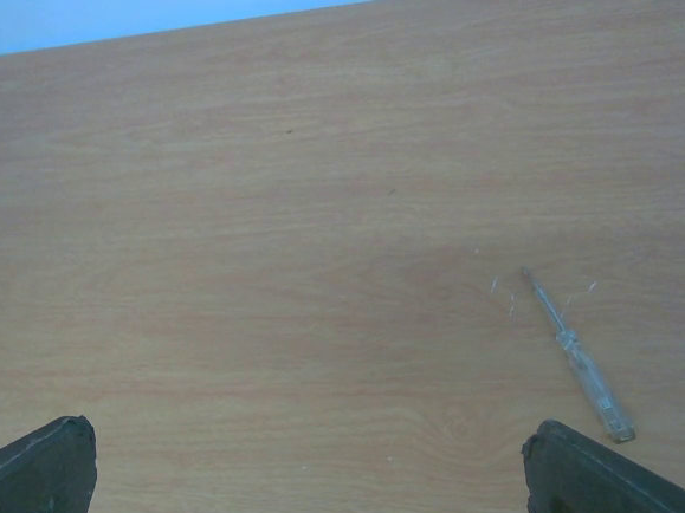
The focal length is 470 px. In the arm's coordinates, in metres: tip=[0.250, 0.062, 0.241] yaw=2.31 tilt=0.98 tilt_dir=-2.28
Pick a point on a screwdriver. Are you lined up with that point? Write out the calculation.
Screwdriver: pixel (576, 356)
Spot straight below the gripper: (378, 510)
Offset right in the picture ≈ 0.139 m
Offset up in the picture ≈ 0.091 m
Picture right, in the arm's axes = (cos(yaw), sin(yaw)) = (cos(2.31), sin(2.31)) = (-0.674, 0.739)
Picture up, in the arm's axes = (-sin(yaw), cos(yaw)) = (-0.739, -0.674)
Move = offset right × picture right + offset up × picture up = 0.139 × (-0.674, 0.739) + 0.091 × (-0.739, -0.674) = (-0.161, 0.041) m
Goal = tip + move = (0.250, 0.062) + (-0.161, 0.041) = (0.089, 0.103) m
Length of the move = √((-0.161)² + 0.041²) = 0.166 m
Lined up (within 0.02 m)? 0.166 ≥ 0.02, so no
